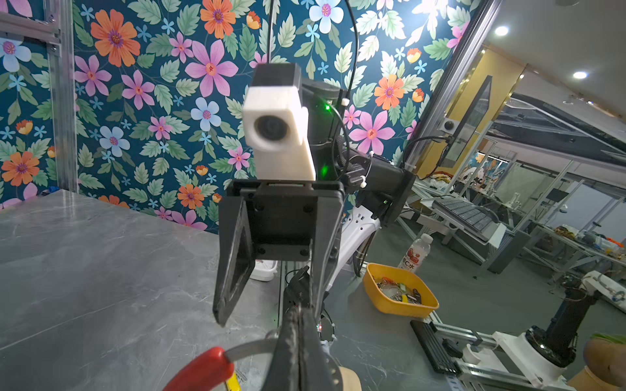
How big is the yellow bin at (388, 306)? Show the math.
Physical size ≈ 26.0 cm
Edges: (363, 284), (437, 300)
Size in pixels = √((437 − 363)² + (300 − 284)²) = 76 px
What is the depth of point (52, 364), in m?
0.344
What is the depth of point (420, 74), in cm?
63.4
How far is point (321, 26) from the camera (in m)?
0.581
